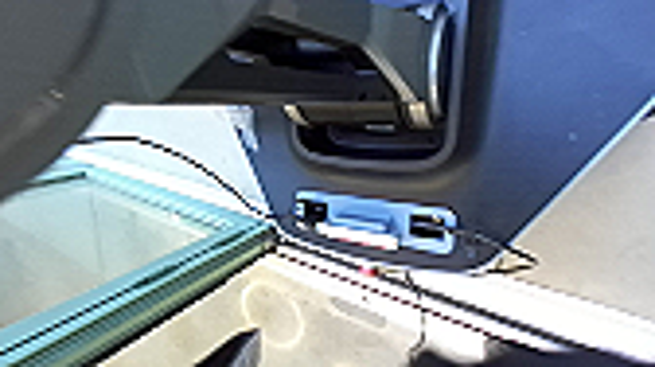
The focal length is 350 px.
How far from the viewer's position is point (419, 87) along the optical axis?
31.6 centimetres

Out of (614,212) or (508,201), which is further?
(614,212)

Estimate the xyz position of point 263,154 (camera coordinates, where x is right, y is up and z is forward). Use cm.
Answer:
(-9.7, 4.5, 54.1)

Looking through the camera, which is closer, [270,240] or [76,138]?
[76,138]

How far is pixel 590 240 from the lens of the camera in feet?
1.973

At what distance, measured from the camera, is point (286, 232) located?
548 millimetres

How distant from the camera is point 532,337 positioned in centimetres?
66.9

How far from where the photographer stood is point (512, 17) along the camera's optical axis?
348mm

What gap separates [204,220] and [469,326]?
0.802 metres

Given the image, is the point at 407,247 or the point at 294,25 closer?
the point at 294,25

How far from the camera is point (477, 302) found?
0.718 meters

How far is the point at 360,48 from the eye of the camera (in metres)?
0.265

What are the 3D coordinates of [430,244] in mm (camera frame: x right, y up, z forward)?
(124, -72, 417)

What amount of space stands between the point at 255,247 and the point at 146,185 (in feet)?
2.351

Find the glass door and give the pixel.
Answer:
(118, 251)

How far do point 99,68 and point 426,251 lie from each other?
38.8 cm

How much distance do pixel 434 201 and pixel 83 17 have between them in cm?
37.1

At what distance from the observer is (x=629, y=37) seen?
308 mm
